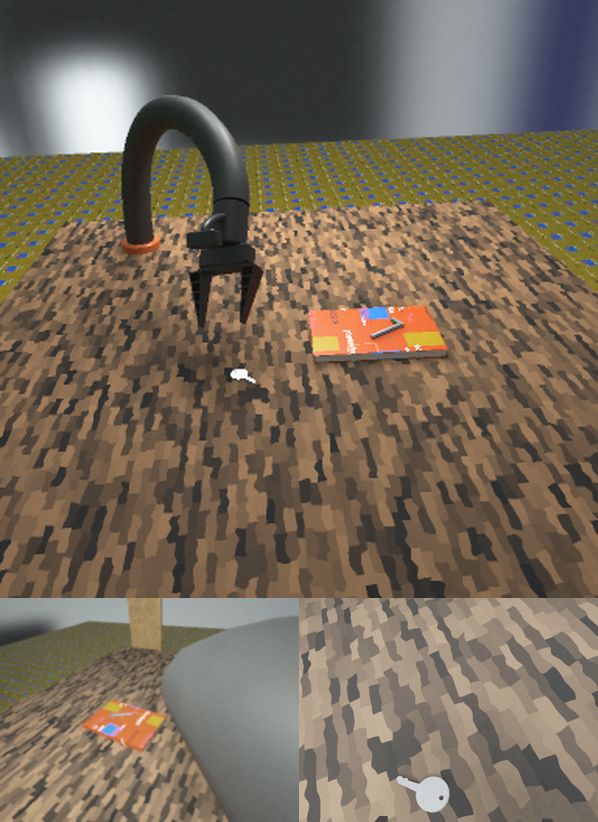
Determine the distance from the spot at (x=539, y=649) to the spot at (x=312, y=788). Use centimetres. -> 25.7cm
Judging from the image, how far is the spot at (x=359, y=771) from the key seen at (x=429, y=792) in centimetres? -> 7.1cm
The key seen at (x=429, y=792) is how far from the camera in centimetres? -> 19.7cm
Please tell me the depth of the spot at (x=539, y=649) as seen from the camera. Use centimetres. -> 24.8cm
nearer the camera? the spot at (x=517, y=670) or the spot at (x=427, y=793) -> the spot at (x=427, y=793)
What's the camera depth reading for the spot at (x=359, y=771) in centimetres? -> 22.3cm
